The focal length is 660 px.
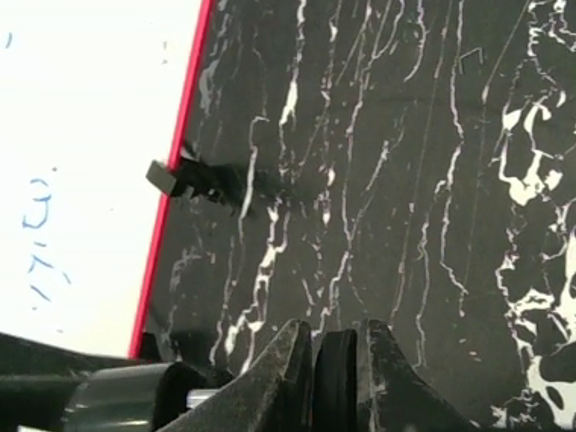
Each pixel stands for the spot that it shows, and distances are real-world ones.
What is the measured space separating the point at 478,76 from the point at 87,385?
0.200m

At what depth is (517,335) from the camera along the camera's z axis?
0.815ft

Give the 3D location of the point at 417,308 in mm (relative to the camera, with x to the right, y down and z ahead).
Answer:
(60, 43, 298)

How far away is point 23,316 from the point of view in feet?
1.721

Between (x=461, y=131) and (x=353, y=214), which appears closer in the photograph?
(x=461, y=131)

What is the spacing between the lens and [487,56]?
0.277m

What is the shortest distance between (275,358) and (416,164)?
20.7 centimetres

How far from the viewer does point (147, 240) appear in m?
0.460

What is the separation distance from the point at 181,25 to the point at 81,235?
0.547ft

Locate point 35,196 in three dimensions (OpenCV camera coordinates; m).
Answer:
(-0.177, -0.013, 0.492)

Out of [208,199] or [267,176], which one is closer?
[267,176]

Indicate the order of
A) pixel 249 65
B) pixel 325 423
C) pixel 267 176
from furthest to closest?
pixel 249 65
pixel 267 176
pixel 325 423

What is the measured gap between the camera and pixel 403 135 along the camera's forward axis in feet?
1.044

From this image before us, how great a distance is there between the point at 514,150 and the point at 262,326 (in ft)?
0.696

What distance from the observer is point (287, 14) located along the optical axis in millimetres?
423

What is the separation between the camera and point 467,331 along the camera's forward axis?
0.271 metres

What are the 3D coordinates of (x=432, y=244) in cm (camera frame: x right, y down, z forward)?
(6.6, 1.3, 29.4)

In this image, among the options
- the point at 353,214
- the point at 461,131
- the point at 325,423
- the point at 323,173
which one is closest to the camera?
the point at 325,423

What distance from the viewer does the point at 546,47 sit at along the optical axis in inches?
9.88

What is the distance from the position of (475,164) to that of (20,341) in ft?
0.610

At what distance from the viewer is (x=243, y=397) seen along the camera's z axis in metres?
0.097

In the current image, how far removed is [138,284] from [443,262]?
0.253 metres
